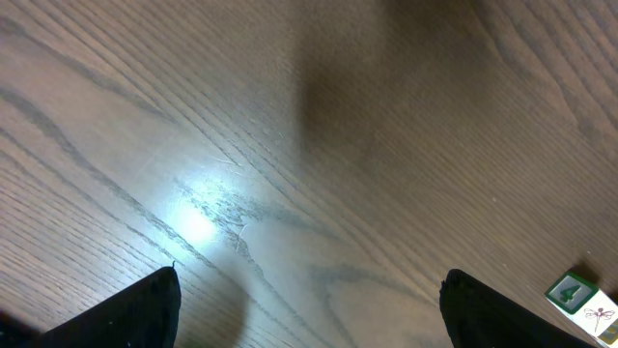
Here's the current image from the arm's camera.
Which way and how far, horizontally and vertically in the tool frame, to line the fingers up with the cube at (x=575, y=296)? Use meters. Right: 0.211 m and down: 0.123 m.
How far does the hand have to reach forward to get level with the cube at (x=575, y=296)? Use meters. 0.109 m.
